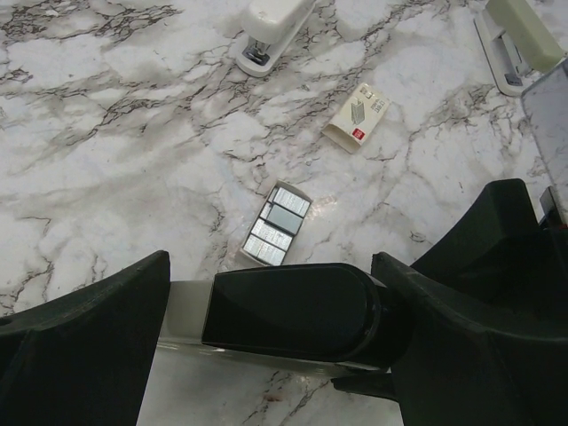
Question: Depth of the beige bar from the viewer?
[A] 0.167 m
[B] 0.326 m
[C] 0.637 m
Answer: [B]

Question: which way to nudge the arm for the small white staple box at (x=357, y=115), left or right
[A] right
[B] left
Answer: [A]

Question: you're the gripper. is the white oblong block less than 0.092 m from your fingertips?
[A] Yes
[B] No
Answer: [B]

Question: Say whether the black stapler is less than 0.09 m from the pincer tips.
[A] Yes
[B] No
Answer: [A]

Question: Identify whether the beige bar is left or right of the gripper in the image.
[A] left
[B] right
Answer: [B]

Question: Say the depth of the small white staple box.
[A] 0.271 m
[B] 1.431 m
[C] 0.822 m
[D] 0.472 m
Answer: [A]

